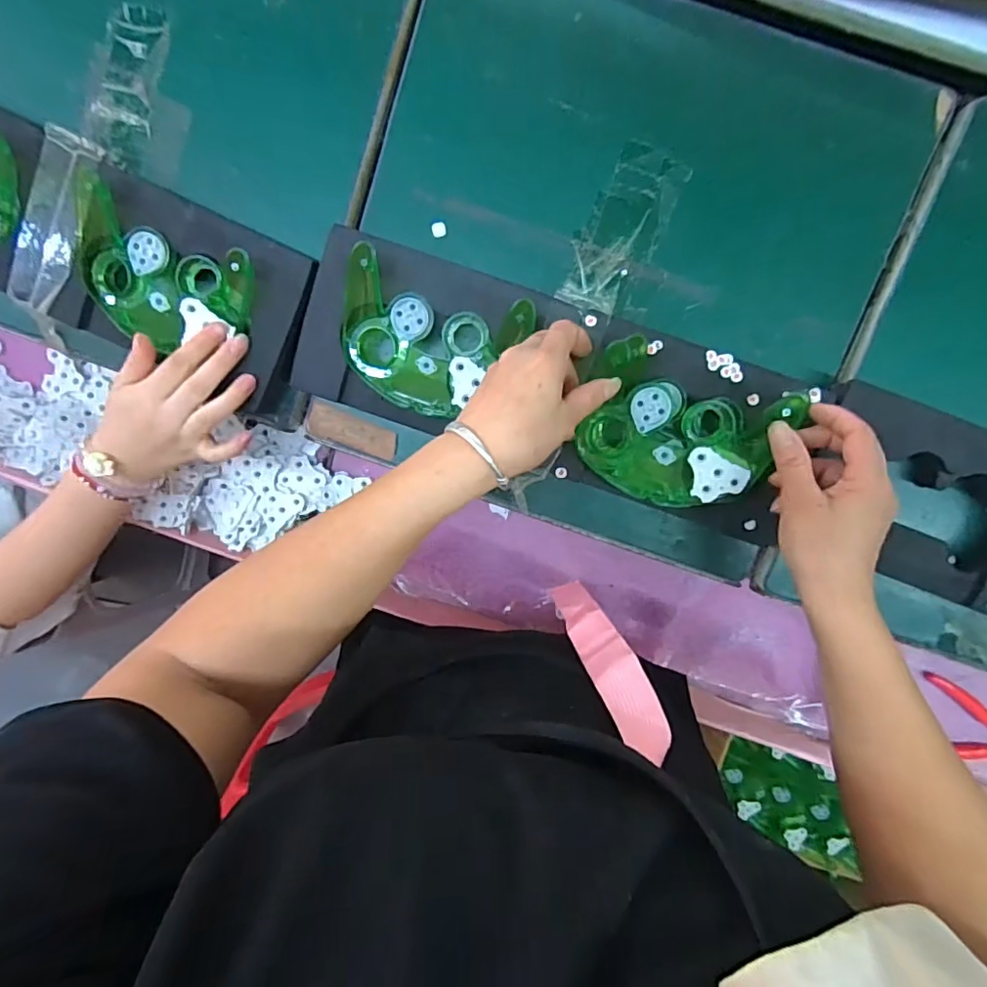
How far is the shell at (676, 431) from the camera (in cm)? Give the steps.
Edges: (597, 355), (800, 427)
True size ≈ 15.3 cm
Apparent size = √((800 - 597)² + (427 - 355)²) = 215 px
Focal length ≈ 550 px
Distance from the camera = focal length · true size / apparent size = 550 · 15.3 / 215 = 39.1 cm
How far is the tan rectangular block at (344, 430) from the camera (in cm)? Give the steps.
Edges: (305, 415), (396, 447)
True size ≈ 8.2 cm
Apparent size = √((396 - 305)² + (447 - 415)²) = 96 px
Distance from the camera = focal length · true size / apparent size = 550 · 8.2 / 96 = 47.0 cm
